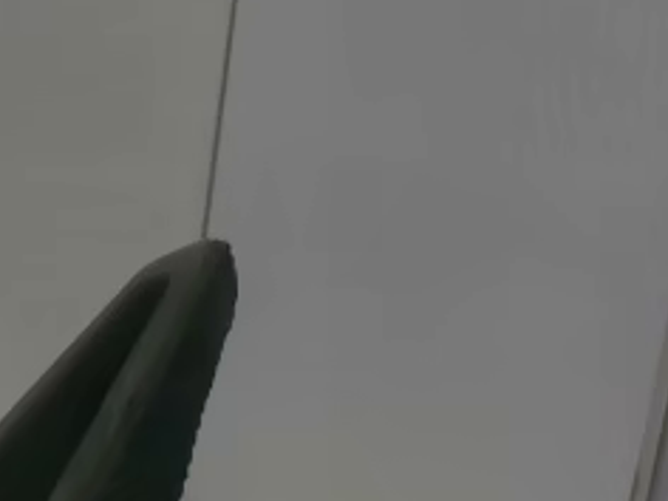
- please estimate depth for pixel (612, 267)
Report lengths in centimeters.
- 77.5 centimetres
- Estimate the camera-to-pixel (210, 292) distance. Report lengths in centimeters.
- 11.8 centimetres
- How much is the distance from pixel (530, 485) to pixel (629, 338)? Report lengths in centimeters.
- 16.0 centimetres
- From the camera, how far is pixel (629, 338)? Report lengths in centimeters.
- 78.3 centimetres
